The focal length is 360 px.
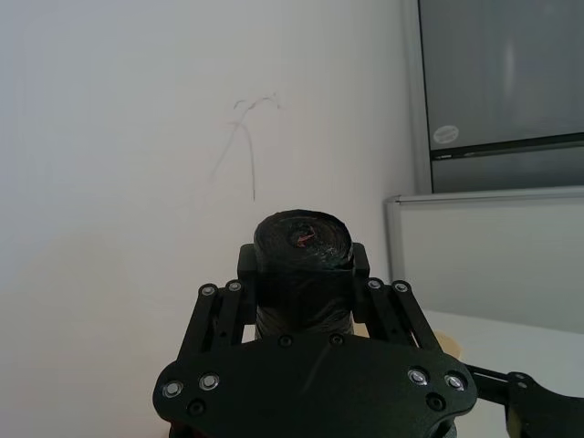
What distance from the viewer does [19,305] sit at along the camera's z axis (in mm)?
281

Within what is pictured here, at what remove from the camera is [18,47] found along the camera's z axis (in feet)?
0.90

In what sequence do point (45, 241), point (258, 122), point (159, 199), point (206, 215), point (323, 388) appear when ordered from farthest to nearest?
point (258, 122) > point (206, 215) > point (159, 199) > point (45, 241) > point (323, 388)

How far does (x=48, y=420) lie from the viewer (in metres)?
0.30

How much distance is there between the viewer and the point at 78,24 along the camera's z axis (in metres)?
0.31

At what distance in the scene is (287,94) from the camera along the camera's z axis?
1.861 feet

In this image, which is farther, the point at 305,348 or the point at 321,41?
the point at 321,41

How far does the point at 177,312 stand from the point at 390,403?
35.8 cm

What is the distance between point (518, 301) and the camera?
33.96 inches

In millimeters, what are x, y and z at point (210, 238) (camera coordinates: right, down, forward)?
(-100, 23, 445)

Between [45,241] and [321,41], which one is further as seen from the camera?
[321,41]

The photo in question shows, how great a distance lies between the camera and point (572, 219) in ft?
2.58

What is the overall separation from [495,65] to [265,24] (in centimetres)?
85.0

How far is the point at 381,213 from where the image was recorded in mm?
935

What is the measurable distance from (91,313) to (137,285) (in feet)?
0.16

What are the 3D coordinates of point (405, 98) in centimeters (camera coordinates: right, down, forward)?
(34.7, -37.0, 108.4)

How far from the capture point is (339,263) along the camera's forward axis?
157mm

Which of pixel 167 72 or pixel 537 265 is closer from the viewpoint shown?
pixel 167 72

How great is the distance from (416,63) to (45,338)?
1.21m

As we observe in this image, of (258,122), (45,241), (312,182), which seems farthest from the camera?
(312,182)

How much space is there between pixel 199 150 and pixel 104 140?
114 millimetres

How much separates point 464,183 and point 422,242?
33.8 centimetres

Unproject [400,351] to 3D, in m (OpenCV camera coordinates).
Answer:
(0.034, 0.041, 0.112)
